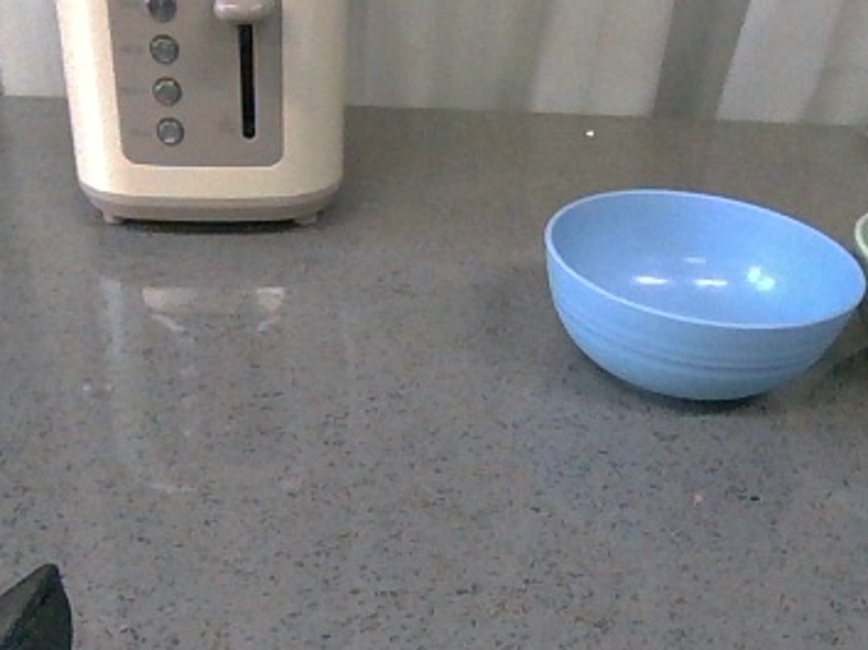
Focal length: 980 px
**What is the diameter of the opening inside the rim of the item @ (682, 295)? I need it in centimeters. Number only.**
12.9

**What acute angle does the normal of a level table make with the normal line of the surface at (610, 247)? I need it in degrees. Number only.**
65

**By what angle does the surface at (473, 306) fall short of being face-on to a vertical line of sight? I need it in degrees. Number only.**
0

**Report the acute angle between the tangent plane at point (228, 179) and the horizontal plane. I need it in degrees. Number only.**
86

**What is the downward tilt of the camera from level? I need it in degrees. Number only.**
28

